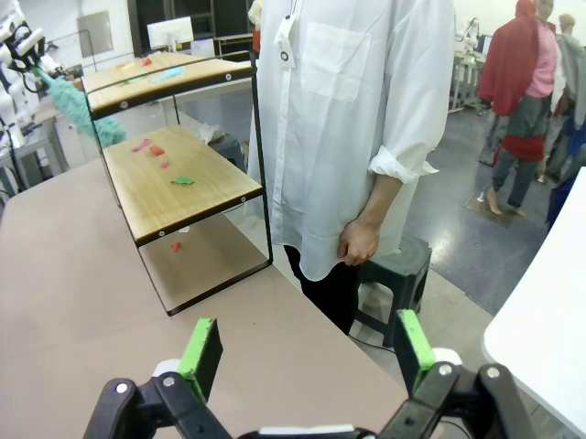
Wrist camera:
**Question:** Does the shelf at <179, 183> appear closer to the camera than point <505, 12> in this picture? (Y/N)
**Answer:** Y.

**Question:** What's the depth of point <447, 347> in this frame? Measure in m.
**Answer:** 1.296m.

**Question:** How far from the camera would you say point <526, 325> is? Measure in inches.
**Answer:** 17.6in.

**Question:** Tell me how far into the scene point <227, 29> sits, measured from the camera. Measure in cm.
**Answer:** 630.2cm.

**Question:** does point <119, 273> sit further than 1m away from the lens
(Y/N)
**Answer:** N.

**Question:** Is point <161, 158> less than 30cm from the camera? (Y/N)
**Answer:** N.

